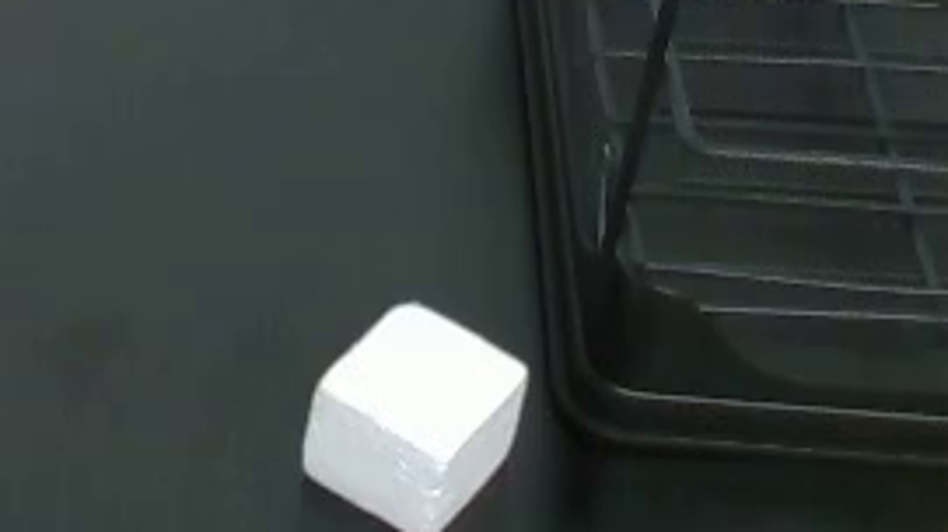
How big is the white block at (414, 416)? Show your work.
Physical size ≈ 4.3 cm
Edge pixels: (364, 505), (463, 329)
Size in pixels = √((463 - 364)² + (505 - 329)²) = 202 px
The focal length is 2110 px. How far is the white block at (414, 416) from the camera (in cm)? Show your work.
Depth = focal length · physical size / size in pixels = 2110 · 4.3 / 202 = 44.9 cm
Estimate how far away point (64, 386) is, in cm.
47.2
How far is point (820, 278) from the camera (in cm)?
52.7
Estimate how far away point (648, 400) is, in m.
0.47
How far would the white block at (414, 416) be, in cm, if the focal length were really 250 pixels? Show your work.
Depth = focal length · physical size / size in pixels = 250 · 4.3 / 202 = 5.3 cm
